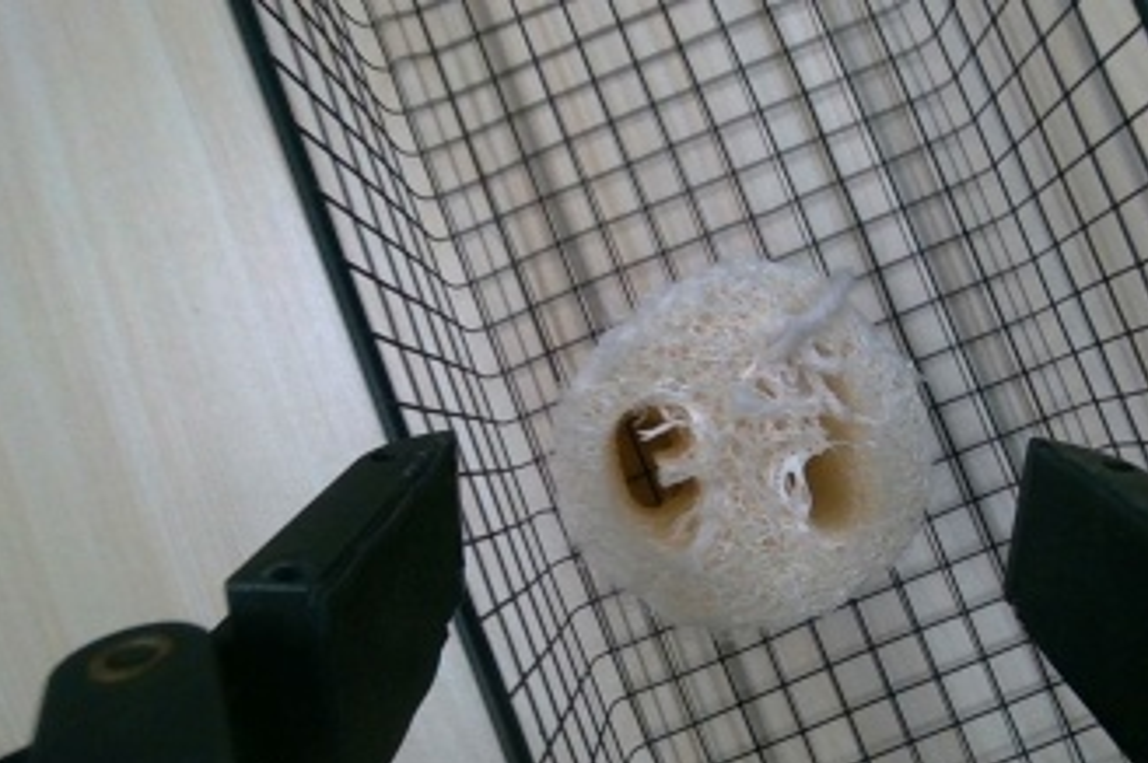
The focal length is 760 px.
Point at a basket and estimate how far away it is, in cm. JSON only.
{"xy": [551, 152], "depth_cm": 20.9}
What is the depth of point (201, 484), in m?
0.21
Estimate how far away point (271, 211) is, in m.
0.21
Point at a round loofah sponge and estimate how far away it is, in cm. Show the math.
Pixel: (740, 453)
Endpoints: (592, 562), (889, 344)
Span in the image = √((889 − 592)² + (562 − 344)²) = 368 px
True span ≈ 5.9 cm
Distance from the camera = focal length × true span ÷ span in the image = 760 × 5.9 ÷ 368 = 12.2 cm
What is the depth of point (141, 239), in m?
0.21
